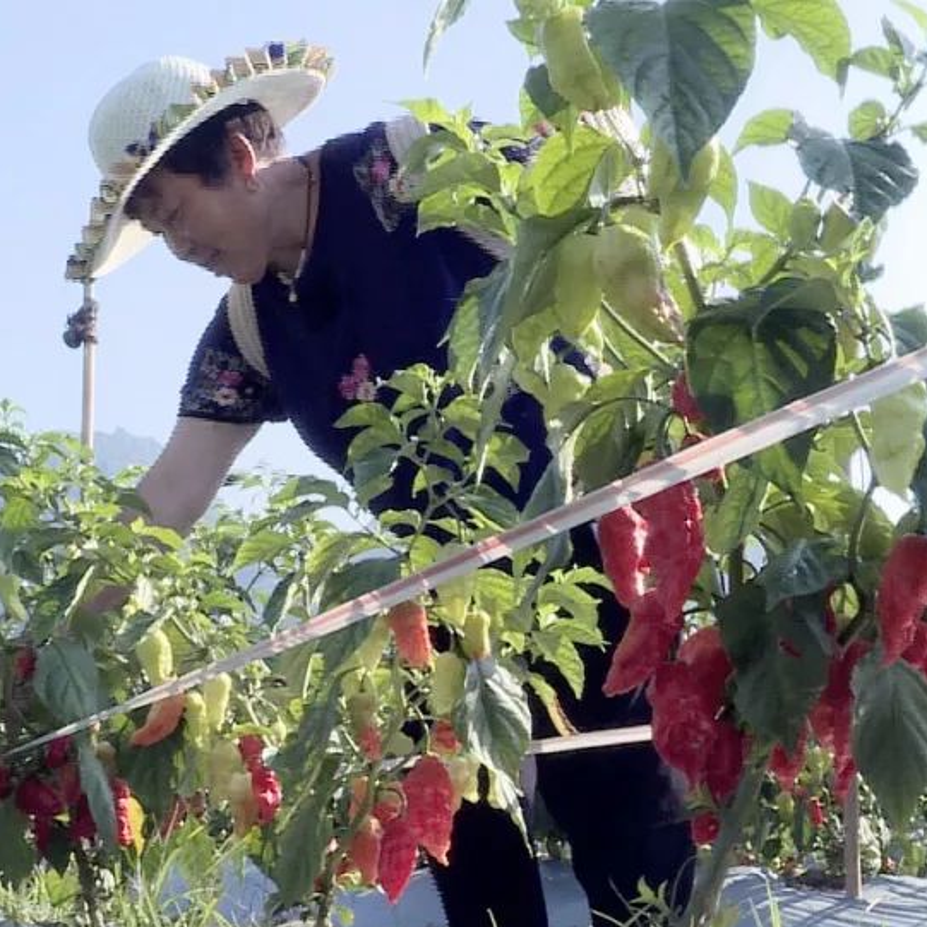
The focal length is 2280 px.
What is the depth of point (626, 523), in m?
1.539
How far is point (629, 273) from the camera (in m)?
1.406
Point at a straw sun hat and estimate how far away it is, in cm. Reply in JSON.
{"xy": [168, 120], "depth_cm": 228.3}
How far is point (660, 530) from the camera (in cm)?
150.7
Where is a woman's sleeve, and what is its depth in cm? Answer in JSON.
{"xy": [227, 382], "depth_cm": 250.0}
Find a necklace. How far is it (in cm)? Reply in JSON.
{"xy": [304, 233], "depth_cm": 234.5}
